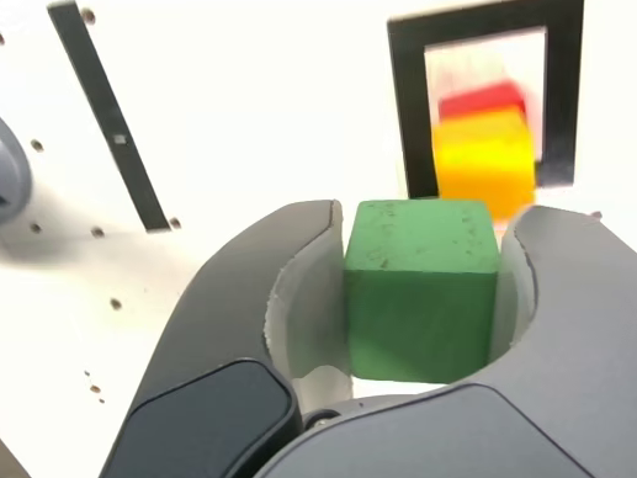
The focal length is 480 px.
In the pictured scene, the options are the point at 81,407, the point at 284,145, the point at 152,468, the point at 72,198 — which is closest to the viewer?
the point at 152,468

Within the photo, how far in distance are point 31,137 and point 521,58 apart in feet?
1.028

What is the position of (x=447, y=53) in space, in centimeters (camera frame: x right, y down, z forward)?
(6.9, -9.9, 25.6)

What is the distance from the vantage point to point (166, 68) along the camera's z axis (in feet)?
0.954

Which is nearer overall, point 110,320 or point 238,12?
point 238,12

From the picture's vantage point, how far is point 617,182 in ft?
0.894

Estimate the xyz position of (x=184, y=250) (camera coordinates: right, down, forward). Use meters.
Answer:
(-0.098, 0.009, 0.357)

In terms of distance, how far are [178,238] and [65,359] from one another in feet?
0.640

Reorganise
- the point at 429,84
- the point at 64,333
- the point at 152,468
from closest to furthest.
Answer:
the point at 152,468
the point at 429,84
the point at 64,333

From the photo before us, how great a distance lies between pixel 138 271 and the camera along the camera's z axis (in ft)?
1.233

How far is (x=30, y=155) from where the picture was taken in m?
0.341

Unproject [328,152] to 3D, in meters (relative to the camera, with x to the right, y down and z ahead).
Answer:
(0.006, -0.053, 0.298)

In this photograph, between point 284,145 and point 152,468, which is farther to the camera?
point 284,145

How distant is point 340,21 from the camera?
0.850ft

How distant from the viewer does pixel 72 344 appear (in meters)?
0.434

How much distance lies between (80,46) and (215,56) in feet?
0.275

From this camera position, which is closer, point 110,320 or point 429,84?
point 429,84

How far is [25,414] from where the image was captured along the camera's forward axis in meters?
0.505

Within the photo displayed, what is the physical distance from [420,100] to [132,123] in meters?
0.181

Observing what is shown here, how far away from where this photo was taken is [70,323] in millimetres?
421

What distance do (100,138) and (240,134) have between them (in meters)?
0.098

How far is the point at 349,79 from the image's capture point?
0.896 feet

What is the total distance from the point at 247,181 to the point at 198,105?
0.181 feet
